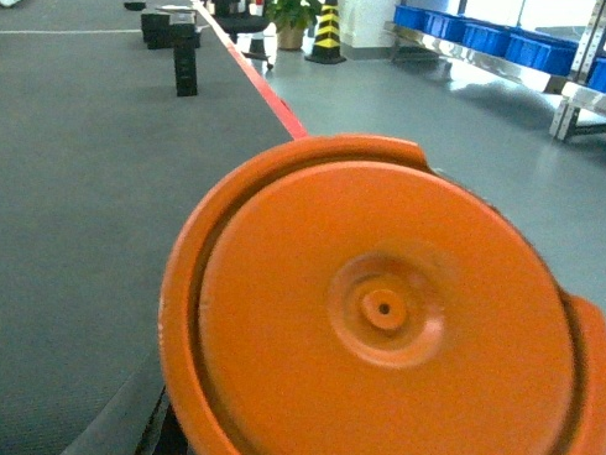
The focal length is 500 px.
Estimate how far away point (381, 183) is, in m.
0.072
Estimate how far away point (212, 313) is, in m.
0.069
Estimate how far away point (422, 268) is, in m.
0.073
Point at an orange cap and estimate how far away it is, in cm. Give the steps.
Location: (369, 341)
Edges: (160, 319), (602, 319)
Span in pixels = 602 - 160 = 442 px
Actual span ≈ 6.3 cm
Distance from the camera = focal length × actual span / span in pixels = 500 × 6.3 / 442 = 7.1 cm
